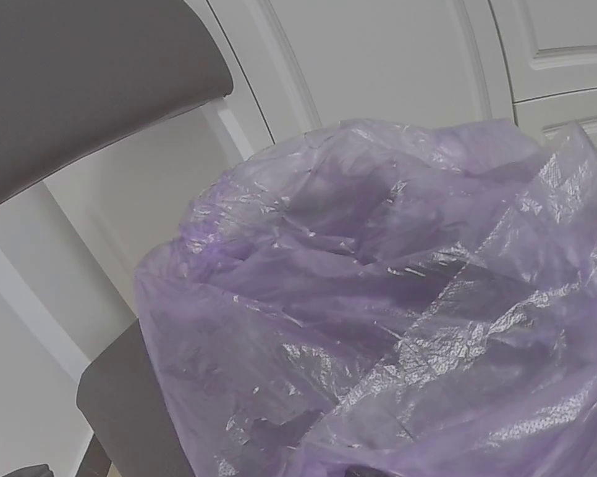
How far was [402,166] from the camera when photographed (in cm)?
24.8

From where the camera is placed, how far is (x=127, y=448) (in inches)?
5.89

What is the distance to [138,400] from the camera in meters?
0.185

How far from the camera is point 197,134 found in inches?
18.19

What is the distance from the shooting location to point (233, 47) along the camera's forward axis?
440 mm

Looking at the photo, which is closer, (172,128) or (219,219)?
(219,219)

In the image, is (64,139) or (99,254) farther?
(99,254)

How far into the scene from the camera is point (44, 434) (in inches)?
17.11

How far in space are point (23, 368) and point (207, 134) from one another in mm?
598

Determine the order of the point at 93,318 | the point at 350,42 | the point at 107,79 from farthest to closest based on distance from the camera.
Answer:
the point at 93,318
the point at 350,42
the point at 107,79

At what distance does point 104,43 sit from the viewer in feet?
0.907

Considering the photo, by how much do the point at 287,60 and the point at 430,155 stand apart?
0.951 ft

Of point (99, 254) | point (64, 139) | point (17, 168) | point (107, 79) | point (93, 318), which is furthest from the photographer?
point (93, 318)

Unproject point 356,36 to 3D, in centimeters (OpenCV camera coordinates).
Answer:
(9.7, -29.0, 45.3)

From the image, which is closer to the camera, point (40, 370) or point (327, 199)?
point (327, 199)

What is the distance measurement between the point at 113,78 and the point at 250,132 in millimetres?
238

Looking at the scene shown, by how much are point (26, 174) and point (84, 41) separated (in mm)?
155

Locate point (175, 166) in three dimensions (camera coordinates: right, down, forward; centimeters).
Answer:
(-18.7, -12.1, 49.0)

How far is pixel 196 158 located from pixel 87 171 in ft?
0.652

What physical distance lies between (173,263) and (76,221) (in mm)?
414

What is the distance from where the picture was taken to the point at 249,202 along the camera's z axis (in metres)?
0.293

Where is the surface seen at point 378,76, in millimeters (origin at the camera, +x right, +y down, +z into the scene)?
(126, -239, 479)

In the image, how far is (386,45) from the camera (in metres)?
0.461
